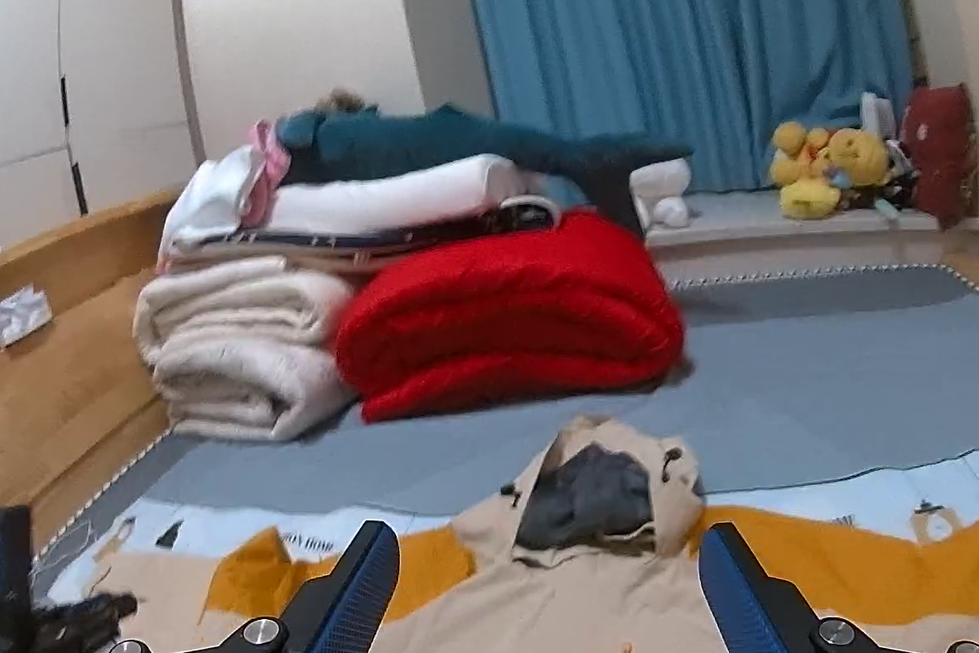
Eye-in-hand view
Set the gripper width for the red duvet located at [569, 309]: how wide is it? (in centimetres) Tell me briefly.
Something like 26.1 centimeters.
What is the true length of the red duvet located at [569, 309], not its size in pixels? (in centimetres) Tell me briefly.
It measures roughly 52.2 centimeters.
